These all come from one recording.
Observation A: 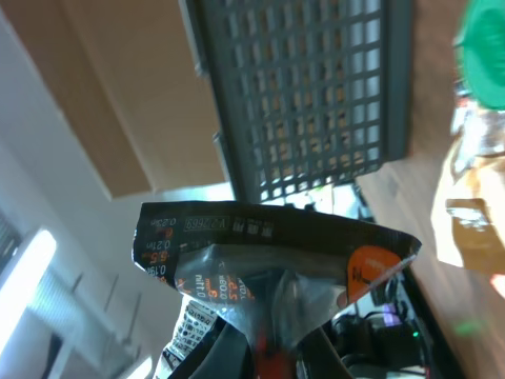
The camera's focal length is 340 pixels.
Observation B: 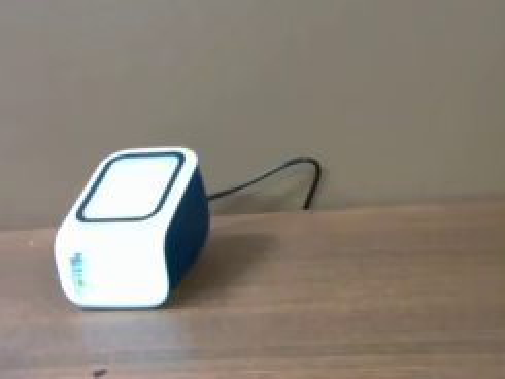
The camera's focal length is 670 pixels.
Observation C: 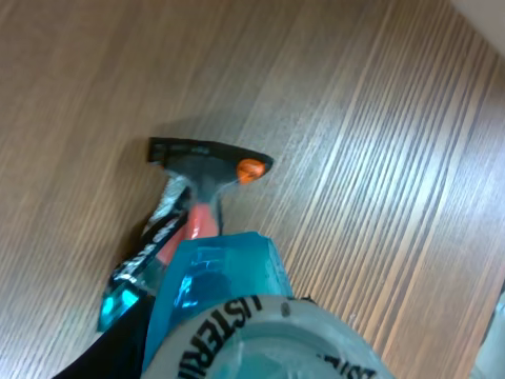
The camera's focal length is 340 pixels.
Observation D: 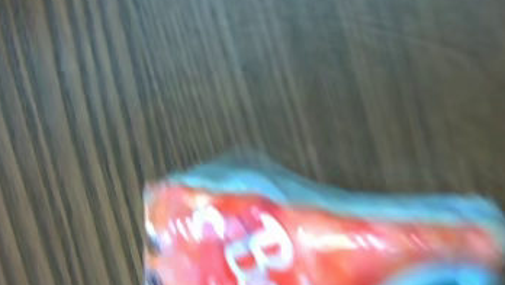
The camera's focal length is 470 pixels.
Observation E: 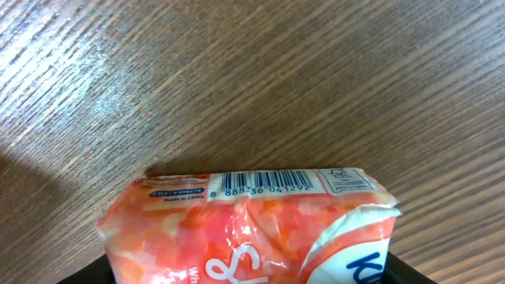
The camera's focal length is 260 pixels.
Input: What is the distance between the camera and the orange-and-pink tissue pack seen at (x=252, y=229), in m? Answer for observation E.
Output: 0.06 m
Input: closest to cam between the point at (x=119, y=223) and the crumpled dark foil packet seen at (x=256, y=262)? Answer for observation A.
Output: The crumpled dark foil packet seen at (x=256, y=262)
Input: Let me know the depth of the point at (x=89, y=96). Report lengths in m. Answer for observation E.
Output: 0.07 m
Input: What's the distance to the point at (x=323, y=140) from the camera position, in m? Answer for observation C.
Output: 0.26 m
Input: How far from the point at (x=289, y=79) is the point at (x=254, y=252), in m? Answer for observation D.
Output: 0.05 m
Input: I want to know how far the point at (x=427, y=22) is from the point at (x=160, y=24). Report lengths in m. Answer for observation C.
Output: 0.23 m
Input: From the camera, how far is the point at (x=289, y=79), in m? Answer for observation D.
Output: 0.12 m
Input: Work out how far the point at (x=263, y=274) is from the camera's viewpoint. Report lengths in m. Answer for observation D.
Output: 0.09 m
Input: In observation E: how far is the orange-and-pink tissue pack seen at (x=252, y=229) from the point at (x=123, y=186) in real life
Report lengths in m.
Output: 0.05 m
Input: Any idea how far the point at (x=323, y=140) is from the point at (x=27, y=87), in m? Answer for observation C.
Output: 0.20 m
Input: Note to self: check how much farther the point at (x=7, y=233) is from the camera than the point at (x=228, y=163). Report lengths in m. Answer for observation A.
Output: 1.70 m
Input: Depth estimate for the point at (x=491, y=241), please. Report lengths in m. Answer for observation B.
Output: 0.52 m
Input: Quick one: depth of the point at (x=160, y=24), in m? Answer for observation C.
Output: 0.20 m
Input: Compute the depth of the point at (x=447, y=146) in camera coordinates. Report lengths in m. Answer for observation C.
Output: 0.32 m
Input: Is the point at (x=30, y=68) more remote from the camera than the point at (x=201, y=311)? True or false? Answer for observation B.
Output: True
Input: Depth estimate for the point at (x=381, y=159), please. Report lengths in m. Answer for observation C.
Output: 0.29 m
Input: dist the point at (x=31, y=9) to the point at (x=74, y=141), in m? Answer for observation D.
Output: 0.04 m
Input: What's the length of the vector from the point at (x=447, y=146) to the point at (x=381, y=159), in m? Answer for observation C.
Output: 0.08 m
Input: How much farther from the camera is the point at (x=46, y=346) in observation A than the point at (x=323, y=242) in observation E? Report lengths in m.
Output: 2.19 m
